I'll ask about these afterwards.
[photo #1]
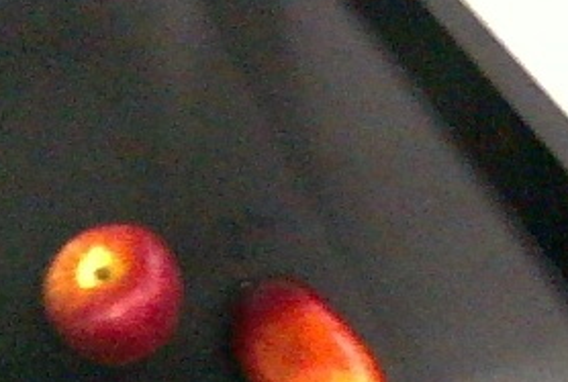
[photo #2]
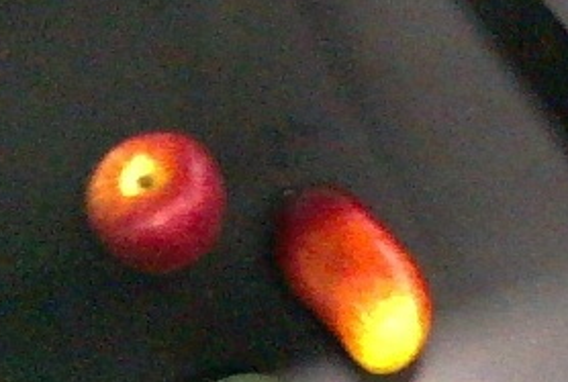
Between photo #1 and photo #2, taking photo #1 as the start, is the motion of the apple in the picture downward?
no

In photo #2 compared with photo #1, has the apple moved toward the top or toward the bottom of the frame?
toward the top

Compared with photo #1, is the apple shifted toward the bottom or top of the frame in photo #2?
top

